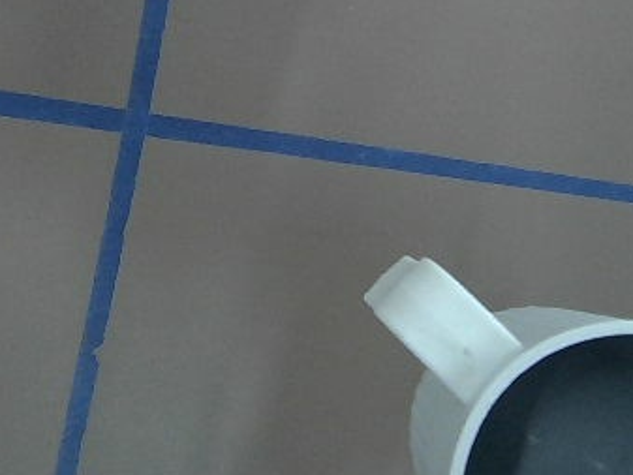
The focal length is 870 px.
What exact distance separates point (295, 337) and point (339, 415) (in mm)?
54

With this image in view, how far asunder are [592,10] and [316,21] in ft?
0.494

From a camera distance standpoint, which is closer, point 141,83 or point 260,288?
point 141,83

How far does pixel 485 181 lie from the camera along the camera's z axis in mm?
439

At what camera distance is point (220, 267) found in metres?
0.393

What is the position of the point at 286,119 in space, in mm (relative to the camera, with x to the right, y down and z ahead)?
(-13, -52, 382)

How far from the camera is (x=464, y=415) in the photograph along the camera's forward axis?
0.604ft

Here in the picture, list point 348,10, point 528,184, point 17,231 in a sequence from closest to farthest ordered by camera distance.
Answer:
1. point 17,231
2. point 348,10
3. point 528,184

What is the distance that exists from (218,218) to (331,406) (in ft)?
0.397

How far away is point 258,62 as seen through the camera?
36.8cm

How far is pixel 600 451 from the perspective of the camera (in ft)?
0.821

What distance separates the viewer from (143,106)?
354 mm

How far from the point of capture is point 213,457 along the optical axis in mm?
425

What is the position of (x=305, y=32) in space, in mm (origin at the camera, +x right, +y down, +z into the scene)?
(-5, -89, 373)

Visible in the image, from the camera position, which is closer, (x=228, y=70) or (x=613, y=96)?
(x=228, y=70)

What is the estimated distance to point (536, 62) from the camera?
42.8 cm

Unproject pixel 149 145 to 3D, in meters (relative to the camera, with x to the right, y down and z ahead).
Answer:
(-0.070, -0.038, 0.361)

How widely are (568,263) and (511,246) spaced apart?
0.134 feet

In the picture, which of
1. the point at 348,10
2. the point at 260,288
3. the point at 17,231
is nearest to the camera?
the point at 17,231

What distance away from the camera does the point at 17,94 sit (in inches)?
13.06

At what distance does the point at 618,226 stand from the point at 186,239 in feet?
0.808

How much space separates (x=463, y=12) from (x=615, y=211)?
15.3 cm

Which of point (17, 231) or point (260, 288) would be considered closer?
point (17, 231)
